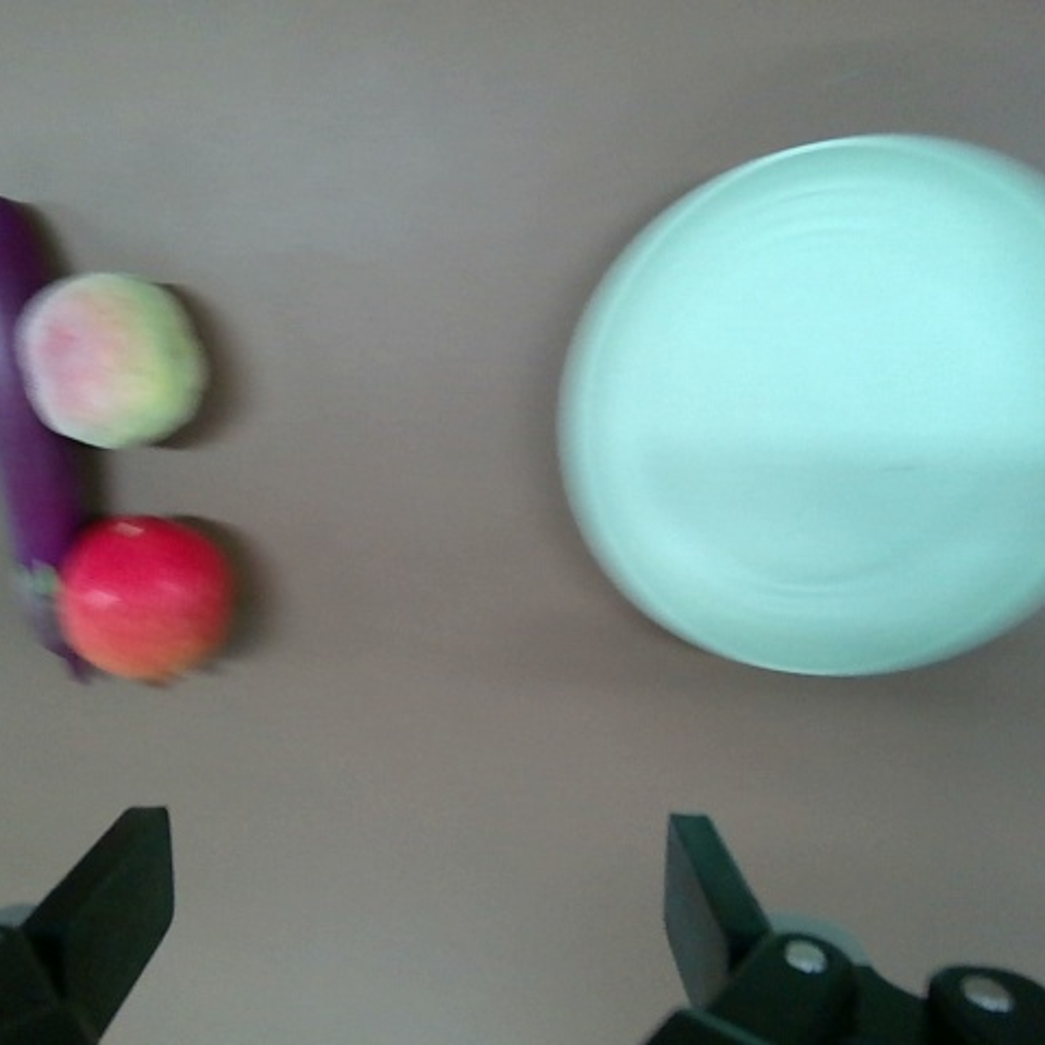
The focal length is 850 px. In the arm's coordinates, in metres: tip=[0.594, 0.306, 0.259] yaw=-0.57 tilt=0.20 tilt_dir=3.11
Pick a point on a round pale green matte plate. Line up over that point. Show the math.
Round pale green matte plate: at (856, 403)
Going straight down, the gripper lands at: (544, 536)
Error right in the image ≈ 0.136 m
Error up in the image ≈ 0.064 m
Image right, in the arm's axes = (cos(yaw), sin(yaw)) = (cos(-0.57), sin(-0.57)) = (0.842, -0.540)
Image up, in the arm's axes = (-sin(yaw), cos(yaw)) = (0.540, 0.842)
Move = error right · image right + error up · image up = 0.136 · (0.842, -0.540) + 0.064 · (0.540, 0.842) = (0.149, -0.020) m
Target = tip + move = (0.594, 0.306) + (0.149, -0.020) = (0.743, 0.286) m
Length of the move = √(0.149² + (-0.020)²) = 0.150 m
Already lined up (within 0.02 m)? 0.150 ≥ 0.02, so no
